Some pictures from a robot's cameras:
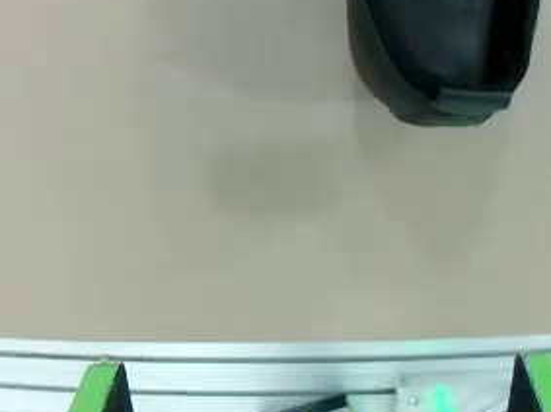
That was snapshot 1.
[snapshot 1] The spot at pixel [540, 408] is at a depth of 11.0 cm.
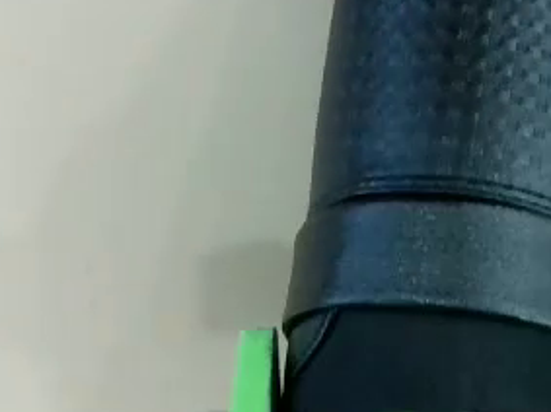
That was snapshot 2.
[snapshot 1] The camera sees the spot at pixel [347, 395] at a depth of 52.2 cm.
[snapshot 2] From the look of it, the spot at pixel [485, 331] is 12.0 cm from the camera.
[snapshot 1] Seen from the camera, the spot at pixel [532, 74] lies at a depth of 31.3 cm.
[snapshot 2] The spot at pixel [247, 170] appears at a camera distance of 21.6 cm.
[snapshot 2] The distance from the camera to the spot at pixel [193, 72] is 21.0 cm.
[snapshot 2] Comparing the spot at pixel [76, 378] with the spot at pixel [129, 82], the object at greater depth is the spot at pixel [76, 378].
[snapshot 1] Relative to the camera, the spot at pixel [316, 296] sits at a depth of 35.2 cm.
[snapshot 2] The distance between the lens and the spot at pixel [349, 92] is 14.0 cm.
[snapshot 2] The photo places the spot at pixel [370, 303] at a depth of 12.3 cm.
